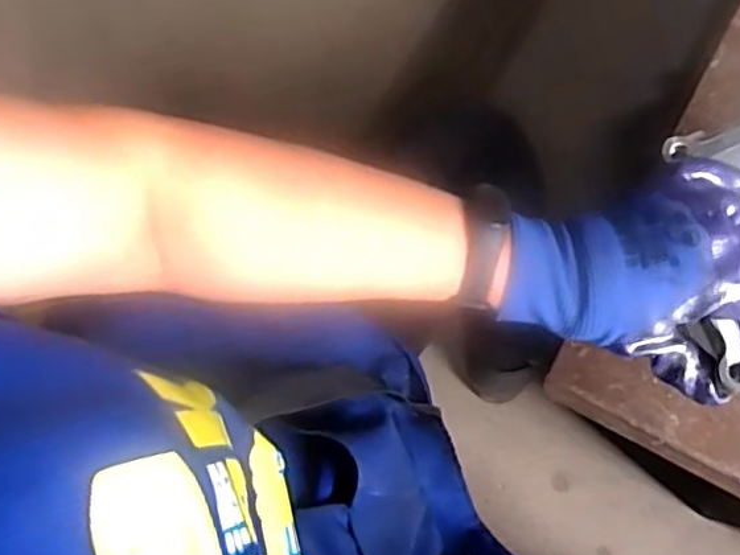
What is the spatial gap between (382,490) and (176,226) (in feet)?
0.62

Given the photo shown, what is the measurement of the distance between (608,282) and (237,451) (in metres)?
0.20

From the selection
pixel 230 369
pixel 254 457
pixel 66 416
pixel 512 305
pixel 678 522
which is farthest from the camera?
pixel 678 522

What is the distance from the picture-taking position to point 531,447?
3.097 feet

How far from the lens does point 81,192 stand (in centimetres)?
33.2

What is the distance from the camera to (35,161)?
1.045ft

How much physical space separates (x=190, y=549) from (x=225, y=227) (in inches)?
6.17

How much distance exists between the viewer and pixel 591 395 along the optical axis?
1.918 feet

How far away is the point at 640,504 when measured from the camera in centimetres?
90.7

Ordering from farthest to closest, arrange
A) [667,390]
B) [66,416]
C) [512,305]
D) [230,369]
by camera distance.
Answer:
[667,390], [230,369], [512,305], [66,416]

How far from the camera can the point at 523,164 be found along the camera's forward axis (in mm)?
581

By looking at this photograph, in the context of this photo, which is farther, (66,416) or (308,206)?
(308,206)

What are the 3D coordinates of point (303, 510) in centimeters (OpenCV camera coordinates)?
(-3.3, 12.6, 40.6)

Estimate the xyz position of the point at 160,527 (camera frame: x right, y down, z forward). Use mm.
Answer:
(-66, 83, 257)

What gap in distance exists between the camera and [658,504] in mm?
904

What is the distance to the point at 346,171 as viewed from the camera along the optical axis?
38.7 centimetres

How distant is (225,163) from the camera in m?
0.37

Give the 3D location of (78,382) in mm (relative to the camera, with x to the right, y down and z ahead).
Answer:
(-95, 37, 276)

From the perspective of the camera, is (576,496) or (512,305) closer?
(512,305)

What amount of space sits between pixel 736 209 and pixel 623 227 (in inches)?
2.72

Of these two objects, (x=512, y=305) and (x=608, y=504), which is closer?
(x=512, y=305)

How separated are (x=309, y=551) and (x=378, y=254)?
0.526 feet

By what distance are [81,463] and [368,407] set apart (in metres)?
0.23
